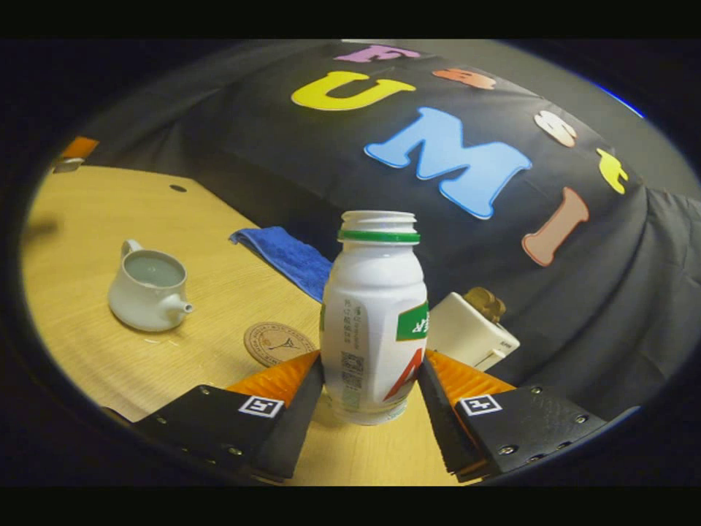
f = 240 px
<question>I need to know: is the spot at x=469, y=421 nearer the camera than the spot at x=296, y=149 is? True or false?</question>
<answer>true</answer>
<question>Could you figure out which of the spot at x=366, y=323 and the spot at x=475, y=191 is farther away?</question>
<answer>the spot at x=475, y=191</answer>
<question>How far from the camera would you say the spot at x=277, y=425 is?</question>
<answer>60 mm</answer>
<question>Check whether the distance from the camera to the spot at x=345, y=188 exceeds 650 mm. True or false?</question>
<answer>false</answer>
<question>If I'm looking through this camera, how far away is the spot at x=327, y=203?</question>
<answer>535 mm</answer>
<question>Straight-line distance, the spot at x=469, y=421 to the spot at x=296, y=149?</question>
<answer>625 mm</answer>
